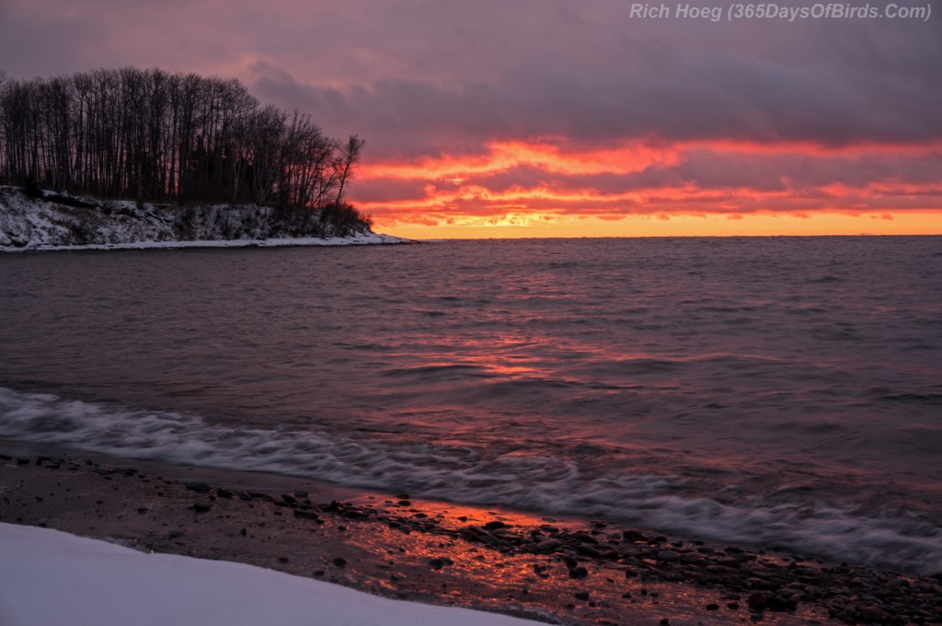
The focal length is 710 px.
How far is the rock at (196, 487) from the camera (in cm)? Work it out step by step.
Opposite edges: (184, 486), (212, 488)
Actual span ≈ 22.6 cm
Span in pixels = √((212 - 184)² + (488 - 486)²) = 28 px
Depth = focal length · actual span / span in pixels = 710 · 22.6 / 28 = 573.1 cm
